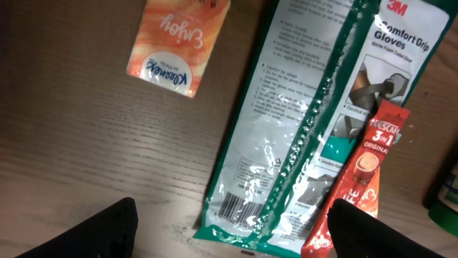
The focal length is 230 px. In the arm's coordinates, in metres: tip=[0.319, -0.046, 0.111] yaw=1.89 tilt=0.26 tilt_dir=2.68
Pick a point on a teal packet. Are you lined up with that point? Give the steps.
Teal packet: at (301, 115)
Where the gripper would land: (204, 130)
Offset right in the picture ~ 0.076 m
Offset up in the picture ~ 0.019 m
Picture right, in the arm's axes = (cos(yaw), sin(yaw)) = (cos(1.89), sin(1.89)) = (-0.314, 0.949)
Picture up, in the arm's axes = (-sin(yaw), cos(yaw)) = (-0.949, -0.314)
Move = offset right * picture right + offset up * picture up = 0.076 * (-0.314, 0.949) + 0.019 * (-0.949, -0.314) = (-0.042, 0.066) m
New position = tip + move = (0.319, -0.046) + (-0.042, 0.066) = (0.277, 0.020) m
Distance to move = sqrt((-0.042)**2 + 0.066**2) = 0.078 m
Lined up (within 0.02 m)? 0.078 >= 0.02, so no
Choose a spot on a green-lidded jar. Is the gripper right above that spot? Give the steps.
Green-lidded jar: at (442, 213)
Where the gripper would land: (204, 130)
Offset right in the picture ~ 0.261 m
Offset up in the picture ~ -0.098 m
Picture right, in the arm's axes = (cos(yaw), sin(yaw)) = (cos(1.89), sin(1.89)) = (-0.314, 0.949)
Picture up, in the arm's axes = (-sin(yaw), cos(yaw)) = (-0.949, -0.314)
Move = offset right * picture right + offset up * picture up = 0.261 * (-0.314, 0.949) + (-0.098) * (-0.949, -0.314) = (0.011, 0.278) m
New position = tip + move = (0.319, -0.046) + (0.011, 0.278) = (0.330, 0.232) m
Distance to move = sqrt(0.011**2 + 0.278**2) = 0.278 m
Lined up (within 0.02 m)? 0.278 >= 0.02, so no
